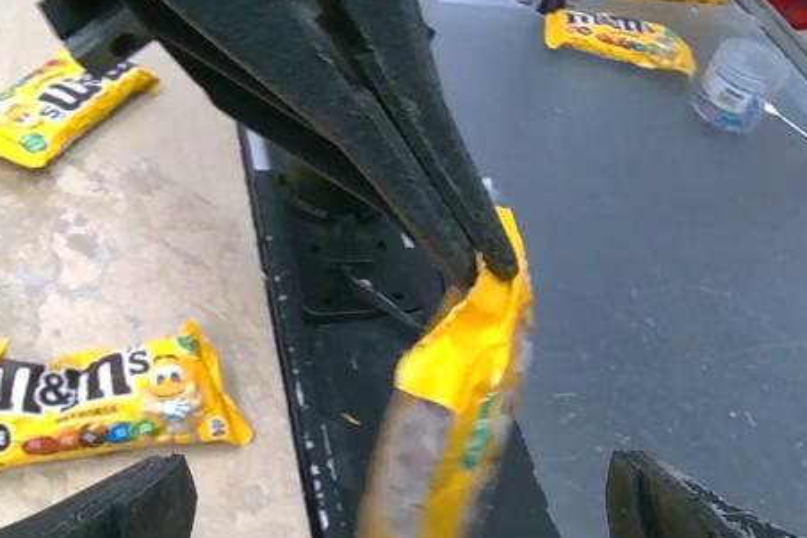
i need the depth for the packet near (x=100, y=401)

roughly 336 millimeters

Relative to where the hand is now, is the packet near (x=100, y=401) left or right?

left

